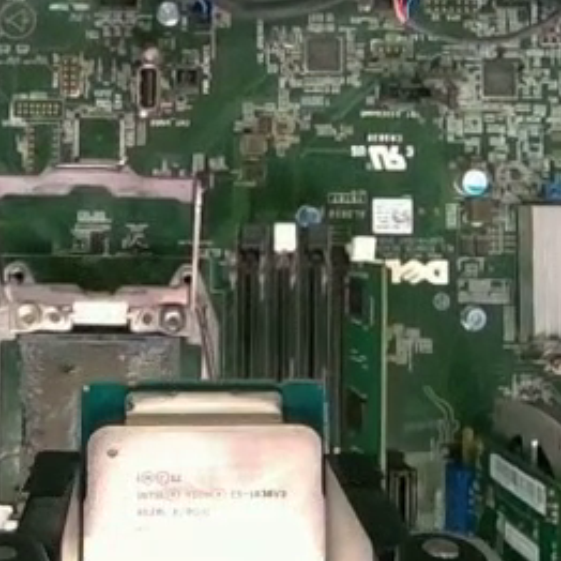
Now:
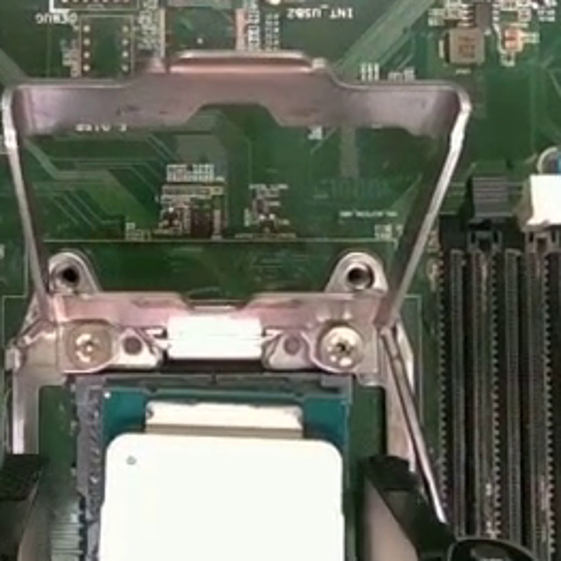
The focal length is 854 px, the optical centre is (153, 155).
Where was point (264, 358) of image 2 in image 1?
[130, 326]
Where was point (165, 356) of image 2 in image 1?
[73, 323]
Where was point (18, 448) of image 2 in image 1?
out of view
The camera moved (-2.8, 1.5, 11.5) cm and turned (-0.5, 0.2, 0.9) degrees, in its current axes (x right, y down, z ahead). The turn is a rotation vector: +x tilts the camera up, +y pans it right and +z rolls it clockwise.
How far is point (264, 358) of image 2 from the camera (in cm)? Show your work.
Match in image 1: (130, 326)
Lens distortion: small
Without the rotation = (130, 326) rotated by (0.5, -0.2, -0.9) degrees = (130, 319)
Shift in x = 130 − 264 = -134 px
Pixels from centre = 130 − 153 = -23 px
Depth = (focal length × move right − pixels from centre × move ahead) / shift = (854 × (-2.8) − (-23) × 11.5) / (-134) = (-2391.2 − (-264.5)) / (-134) = -2126.7 / (-134) = 15.9 cm
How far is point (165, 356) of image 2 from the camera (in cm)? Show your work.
Match in image 1: (73, 323)
Lens distortion: small
Without the rotation = (73, 323) rotated by (0.5, -0.2, -0.9) degrees = (73, 317)
Shift in x = 73 − 165 = -92 px
Pixels from centre = 73 − 153 = -80 px
Depth = (focal length × move right − pixels from centre × move ahead) / shift = (854 × (-2.8) − (-80) × 11.5) / (-92) = (-2391.2 − (-920)) / (-92) = -1471.2 / (-92) = 16.0 cm
